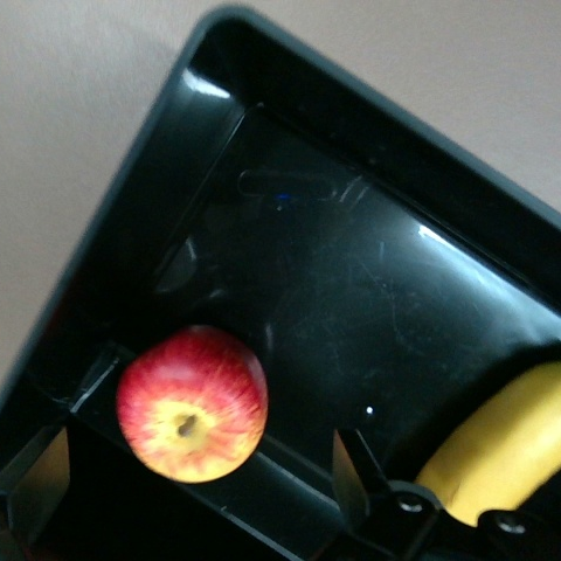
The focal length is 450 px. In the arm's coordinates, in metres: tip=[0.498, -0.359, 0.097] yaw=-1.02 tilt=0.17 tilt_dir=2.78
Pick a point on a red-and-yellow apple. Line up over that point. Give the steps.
Red-and-yellow apple: at (192, 404)
Where the gripper would land: (217, 408)
Offset right in the image ≈ -0.011 m
Offset up in the image ≈ 0.001 m
Image right, in the arm's axes = (cos(yaw), sin(yaw)) = (cos(-1.02), sin(-1.02)) = (0.523, -0.852)
Image up, in the arm's axes = (-sin(yaw), cos(yaw)) = (0.852, 0.523)
Move = offset right × image right + offset up × image up = -0.011 × (0.523, -0.852) + 0.001 × (0.852, 0.523) = (-0.005, 0.010) m
Goal = tip + move = (0.498, -0.359) + (-0.005, 0.010) = (0.493, -0.349) m
Distance to move = √((-0.005)² + 0.010²) = 0.011 m
Lined up already (within 0.02 m)? 0.011 < 0.02, so yes
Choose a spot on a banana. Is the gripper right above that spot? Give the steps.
Banana: at (519, 437)
Where the gripper would land: (217, 408)
Offset right in the image ≈ 0.142 m
Offset up in the image ≈ -0.023 m
Image right, in the arm's axes = (cos(yaw), sin(yaw)) = (cos(-1.02), sin(-1.02)) = (0.523, -0.852)
Image up, in the arm's axes = (-sin(yaw), cos(yaw)) = (0.852, 0.523)
Move = offset right × image right + offset up × image up = 0.142 × (0.523, -0.852) + (-0.023) × (0.852, 0.523) = (0.055, -0.133) m
Goal = tip + move = (0.498, -0.359) + (0.055, -0.133) = (0.553, -0.492) m
Distance to move = √(0.055² + (-0.133)²) = 0.144 m
Lined up (within 0.02 m)? 0.144 ≥ 0.02, so no
